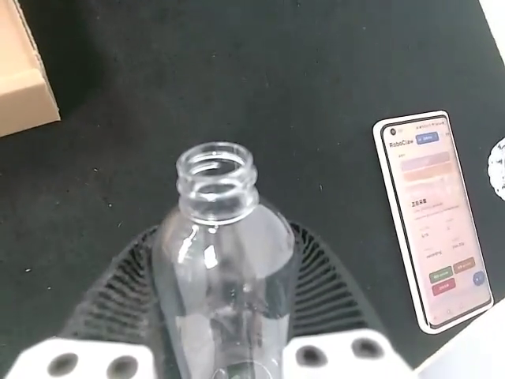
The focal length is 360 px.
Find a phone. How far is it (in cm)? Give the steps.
Position in the image: (435, 220)
Edge pixels: (408, 116), (458, 323)
Size in the image = sqrt((458 - 408)**2 + (323 - 116)**2) = 213 px
Physical size ~ 15.8 cm
Distance from the camera = focal length * physical size / size in the image = 360 * 15.8 / 213 = 26.7 cm
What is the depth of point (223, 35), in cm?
23.4
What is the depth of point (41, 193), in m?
0.193
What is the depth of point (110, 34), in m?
0.212
